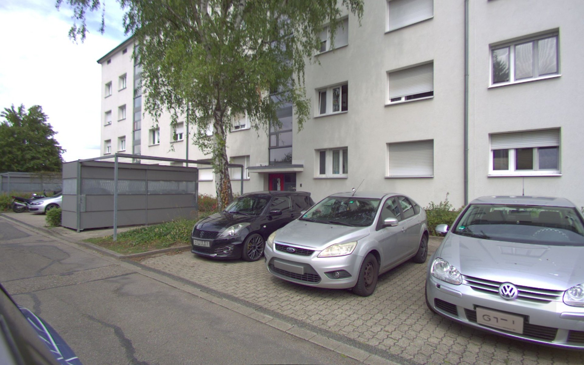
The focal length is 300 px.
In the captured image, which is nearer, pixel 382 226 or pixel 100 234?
pixel 382 226

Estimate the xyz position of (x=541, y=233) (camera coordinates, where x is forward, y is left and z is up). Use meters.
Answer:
(4.39, -3.68, -0.74)

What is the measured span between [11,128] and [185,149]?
14118mm

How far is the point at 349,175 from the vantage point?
41.7 feet

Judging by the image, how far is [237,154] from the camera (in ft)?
56.8

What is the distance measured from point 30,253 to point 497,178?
504 inches

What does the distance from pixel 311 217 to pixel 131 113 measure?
2594 cm

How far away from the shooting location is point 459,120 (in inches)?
400

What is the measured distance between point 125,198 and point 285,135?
9222mm

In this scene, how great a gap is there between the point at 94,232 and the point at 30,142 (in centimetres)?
2141

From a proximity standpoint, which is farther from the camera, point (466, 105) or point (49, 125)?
point (49, 125)

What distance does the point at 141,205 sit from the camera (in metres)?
11.4

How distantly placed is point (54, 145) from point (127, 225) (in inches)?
795

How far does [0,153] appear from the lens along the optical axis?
22555mm

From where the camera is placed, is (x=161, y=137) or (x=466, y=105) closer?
(x=466, y=105)

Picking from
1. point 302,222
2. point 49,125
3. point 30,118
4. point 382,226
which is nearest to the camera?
point 382,226

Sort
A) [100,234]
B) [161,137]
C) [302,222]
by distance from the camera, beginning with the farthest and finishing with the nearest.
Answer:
[161,137] > [100,234] > [302,222]

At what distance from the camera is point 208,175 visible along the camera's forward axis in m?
19.6

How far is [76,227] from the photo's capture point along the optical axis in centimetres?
979

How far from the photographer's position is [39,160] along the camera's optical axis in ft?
79.5

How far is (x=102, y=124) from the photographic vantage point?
101ft

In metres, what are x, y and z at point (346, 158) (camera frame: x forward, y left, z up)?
(13.54, -2.65, 1.00)

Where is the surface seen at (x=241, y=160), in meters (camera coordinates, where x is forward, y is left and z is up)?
(17.53, 2.67, 1.18)
